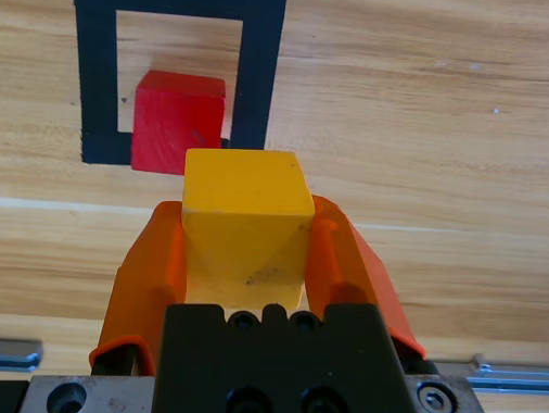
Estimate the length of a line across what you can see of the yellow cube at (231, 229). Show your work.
True span ~ 3.7 cm
Opposite edges: (183, 229), (309, 229)
Span in the image = 309 - 183 = 126 px
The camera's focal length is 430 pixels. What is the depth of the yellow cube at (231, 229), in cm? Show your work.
Depth = focal length * true span / span in the image = 430 * 3.7 / 126 = 12.6 cm
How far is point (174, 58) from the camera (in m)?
0.217
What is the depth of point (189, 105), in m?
0.187
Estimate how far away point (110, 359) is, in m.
0.086
